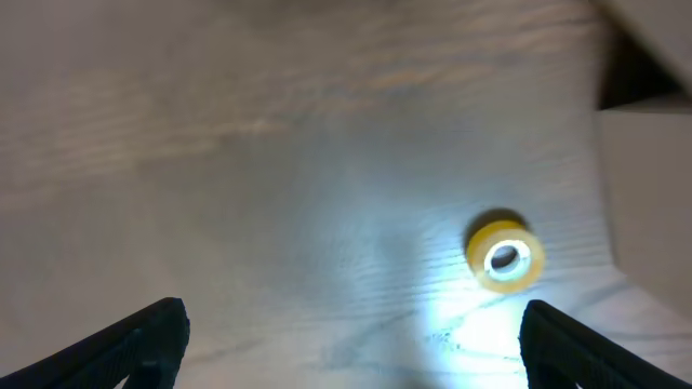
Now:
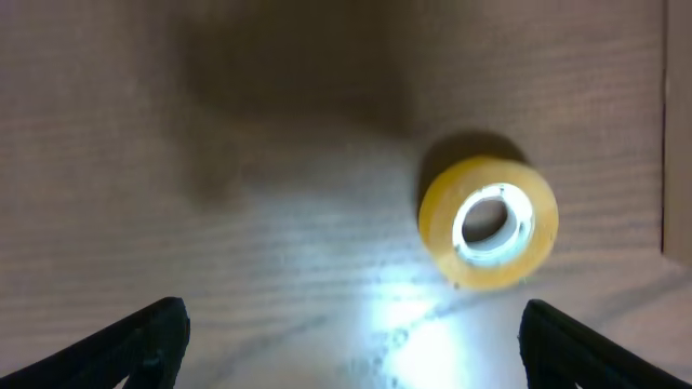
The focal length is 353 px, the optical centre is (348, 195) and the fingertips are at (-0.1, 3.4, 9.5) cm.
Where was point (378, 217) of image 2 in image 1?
[444, 255]
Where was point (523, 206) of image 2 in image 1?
[525, 250]
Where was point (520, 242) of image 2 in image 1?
[524, 268]
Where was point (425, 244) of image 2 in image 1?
[471, 270]
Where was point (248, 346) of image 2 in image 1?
[372, 327]
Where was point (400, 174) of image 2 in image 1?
[455, 232]
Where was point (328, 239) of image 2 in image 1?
[415, 269]
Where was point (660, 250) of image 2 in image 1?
[614, 265]
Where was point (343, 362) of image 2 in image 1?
[427, 335]
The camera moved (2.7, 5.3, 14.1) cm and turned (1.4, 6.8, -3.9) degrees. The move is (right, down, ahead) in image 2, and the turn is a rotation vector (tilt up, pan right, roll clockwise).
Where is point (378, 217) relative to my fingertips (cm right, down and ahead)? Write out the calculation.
Match in image 1: (444, 255)
Lens distortion: small
Without the rotation = (444, 255) rotated by (-1.4, -6.8, 3.9) degrees = (396, 267)
Disparity in y = 267 - 217 = 50 px
Pixels from centre = 267 - 195 = 72 px
Depth = (focal length * move down - pixels from centre * move ahead) / disparity = (353 * 5.3 - 72 * 14.1) / 50 = (1870.9 - 1015.2) / 50 = 855.7 / 50 = 17.1 cm
Right of the camera = (x - centre x) * depth / focal length = (378 - 348) * 17.1 / 353 = 1.5 cm
Down from the camera = (y - centre y) * depth / focal length = (217 - 195) * 17.1 / 353 = 1.1 cm
Offset = (right, down, depth) - fingertips = (1.5, 1.1, 17.1) - (-0.1, 3.4, 9.5) = (1.6, -2.3, 7.6) cm
Would closing now pinch that exact spot? no
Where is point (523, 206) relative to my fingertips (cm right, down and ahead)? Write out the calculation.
Match in image 1: (525, 250)
Lens distortion: small
Without the rotation = (525, 250) rotated by (-1.4, -6.8, 3.9) degrees = (472, 266)
Disparity in y = 266 - 206 = 60 px
Pixels from centre = 266 - 195 = 71 px
Depth = (focal length * move down - pixels from centre * move ahead) / disparity = (353 * 5.3 - 71 * 14.1) / 60 = (1870.9 - 1001.1) / 60 = 869.8 / 60 = 14.5 cm
Right of the camera = (x - centre x) * depth / focal length = (523 - 348) * 14.5 / 353 = 7.2 cm
Down from the camera = (y - centre y) * depth / focal length = (206 - 195) * 14.5 / 353 = 0.5 cm
Offset = (right, down, depth) - fingertips = (7.2, 0.5, 14.5) - (-0.1, 3.4, 9.5) = (7.3, -2.9, 5.0) cm
Would closing now pinch that exact spot? no
